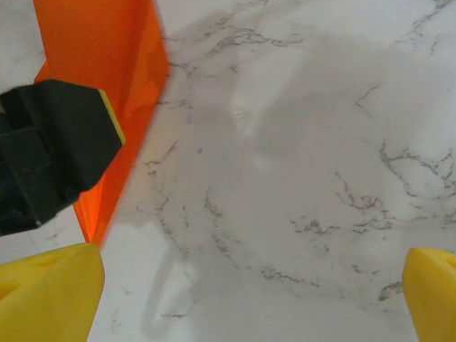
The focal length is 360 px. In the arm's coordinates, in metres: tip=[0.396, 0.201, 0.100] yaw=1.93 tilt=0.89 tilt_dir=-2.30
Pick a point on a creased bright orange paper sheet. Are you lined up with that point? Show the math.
Creased bright orange paper sheet: at (126, 61)
Spot straight below the gripper: (345, 258)
Gap right in the picture ≈ -0.147 m
Gap up in the picture ≈ 0.133 m
Picture right, in the arm's axes = (cos(yaw), sin(yaw)) = (cos(1.93), sin(1.93)) = (-0.352, 0.936)
Picture up, in the arm's axes = (-sin(yaw), cos(yaw)) = (-0.936, -0.352)
Move = gap right * picture right + gap up * picture up = -0.147 * (-0.352, 0.936) + 0.133 * (-0.936, -0.352) = (-0.073, -0.184) m
New position = tip + move = (0.396, 0.201) + (-0.073, -0.184) = (0.323, 0.017) m
Distance to move = sqrt((-0.073)^2 + (-0.184)^2) = 0.198 m
Lined up (within 0.02 m)? 0.198 >= 0.02, so no
